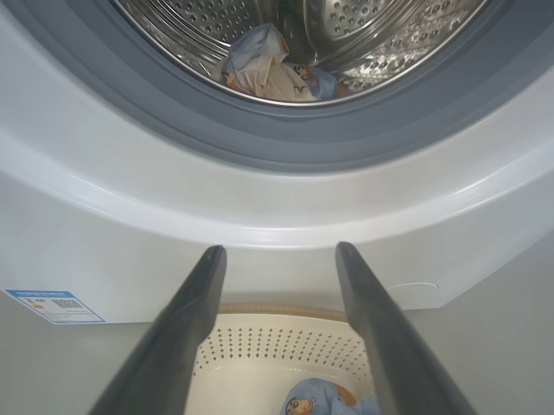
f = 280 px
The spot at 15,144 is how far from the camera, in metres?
0.176 metres
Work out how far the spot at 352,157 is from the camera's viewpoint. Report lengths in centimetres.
21.9 centimetres
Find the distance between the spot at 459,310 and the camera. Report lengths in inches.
18.8 inches
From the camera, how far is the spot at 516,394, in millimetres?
400 millimetres
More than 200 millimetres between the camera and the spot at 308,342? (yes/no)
Yes
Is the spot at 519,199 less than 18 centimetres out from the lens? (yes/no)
No
